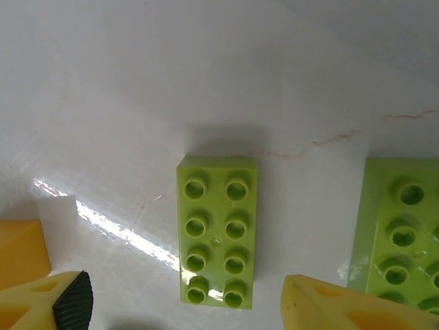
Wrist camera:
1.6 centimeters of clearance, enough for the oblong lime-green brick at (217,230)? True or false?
False.
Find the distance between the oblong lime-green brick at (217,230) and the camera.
Close to 5.3 inches.
